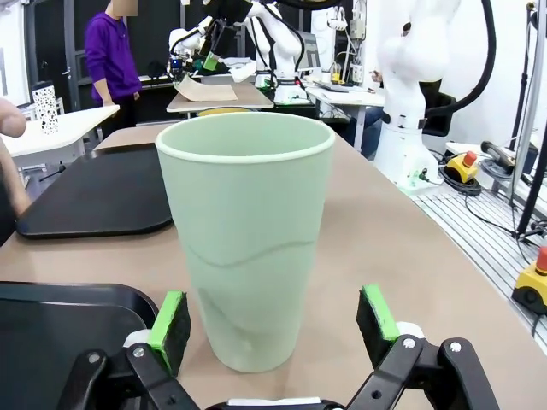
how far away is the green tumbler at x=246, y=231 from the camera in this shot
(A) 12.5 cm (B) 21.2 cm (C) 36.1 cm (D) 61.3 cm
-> (A) 12.5 cm
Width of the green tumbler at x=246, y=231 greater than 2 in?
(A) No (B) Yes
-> (B) Yes
